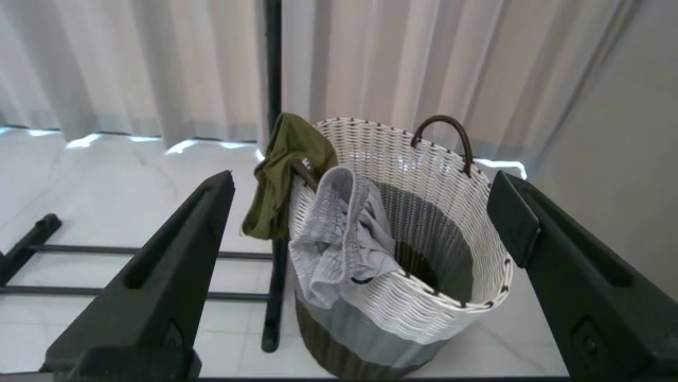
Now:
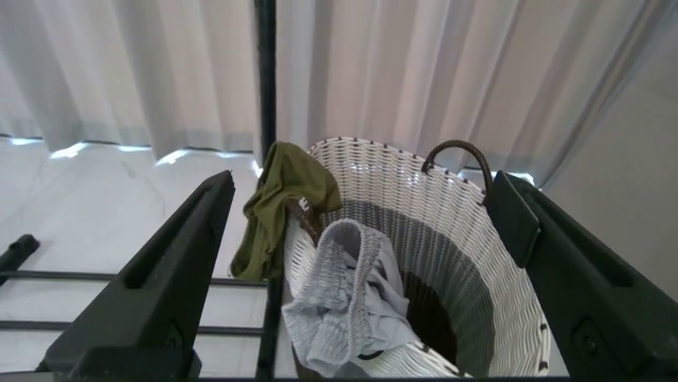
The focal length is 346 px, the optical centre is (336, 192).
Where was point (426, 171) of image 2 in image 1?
[415, 145]
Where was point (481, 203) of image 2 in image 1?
[462, 171]
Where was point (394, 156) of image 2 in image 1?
[387, 133]
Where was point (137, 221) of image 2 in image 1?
[150, 203]
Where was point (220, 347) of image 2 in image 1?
[231, 311]
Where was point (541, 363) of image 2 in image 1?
[504, 287]
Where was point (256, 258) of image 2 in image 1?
[265, 216]
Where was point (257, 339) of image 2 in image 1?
[264, 303]
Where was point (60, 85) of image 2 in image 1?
[77, 79]
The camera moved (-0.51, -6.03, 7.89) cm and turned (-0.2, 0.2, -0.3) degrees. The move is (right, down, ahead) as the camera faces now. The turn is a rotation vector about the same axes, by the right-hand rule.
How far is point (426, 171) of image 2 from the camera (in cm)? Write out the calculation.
Same point in image 1: (415, 145)
Lens distortion: small
Without the rotation = (415, 145) rotated by (0.2, -0.2, 0.3) degrees = (414, 144)
Disparity in y = 144 - 171 = -27 px
Pixels from centre = 144 - 192 = -48 px
Depth = (focal length * move down - pixels from centre * move ahead) / disparity = (346 * (-6.03) - (-48) * 7.89) / (-27) = (-2086.38 - (-378.72)) / (-27) = -1707.66 / (-27) = 63.2 cm
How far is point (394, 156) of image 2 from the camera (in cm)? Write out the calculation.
Same point in image 1: (387, 133)
Lens distortion: small
Without the rotation = (387, 133) rotated by (0.2, -0.2, 0.3) degrees = (386, 132)
Disparity in y = 132 - 156 = -24 px
Pixels from centre = 132 - 192 = -60 px
Depth = (focal length * move down - pixels from centre * move ahead) / disparity = (346 * (-6.03) - (-60) * 7.89) / (-24) = (-2086.38 - (-473.4)) / (-24) = -1612.98 / (-24) = 67.2 cm
